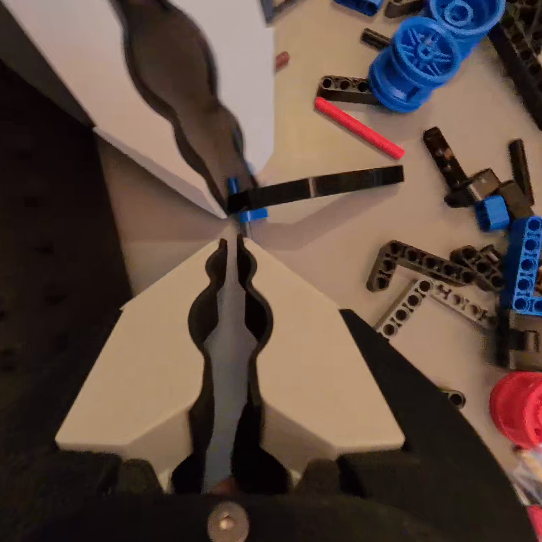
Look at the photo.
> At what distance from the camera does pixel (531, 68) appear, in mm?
175 mm
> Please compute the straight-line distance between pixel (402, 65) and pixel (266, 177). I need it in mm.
69 mm
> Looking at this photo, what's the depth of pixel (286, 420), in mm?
68 mm
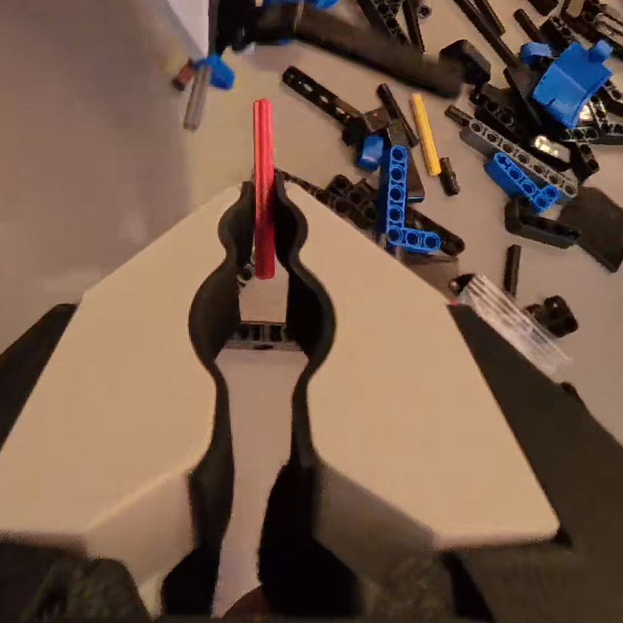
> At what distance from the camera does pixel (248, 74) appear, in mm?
239 mm
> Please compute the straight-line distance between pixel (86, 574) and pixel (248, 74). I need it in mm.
217 mm
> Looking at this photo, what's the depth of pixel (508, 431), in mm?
79 mm
